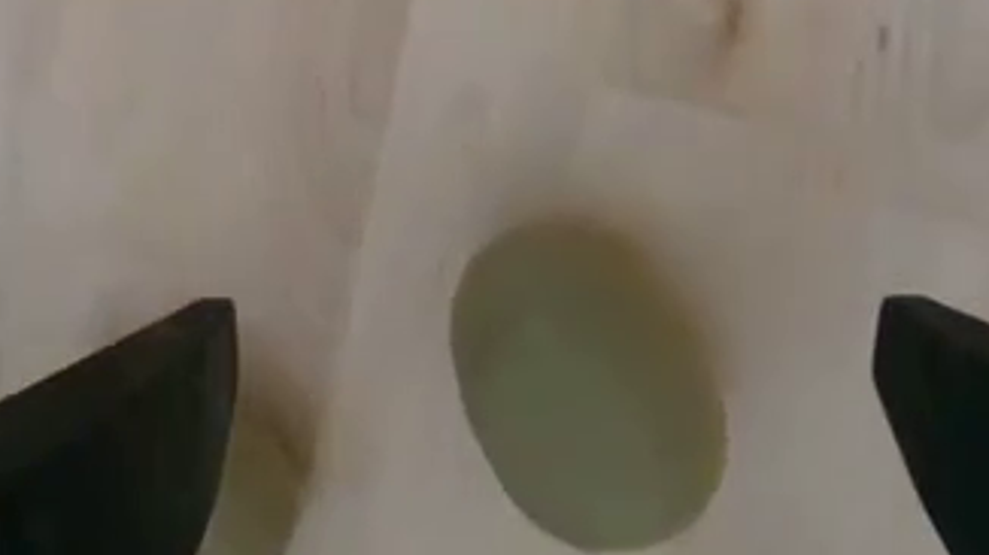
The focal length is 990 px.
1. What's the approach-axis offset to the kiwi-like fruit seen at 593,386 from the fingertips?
7.9 centimeters.
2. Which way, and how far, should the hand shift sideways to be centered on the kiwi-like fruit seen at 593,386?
Right by 1.7 centimeters.
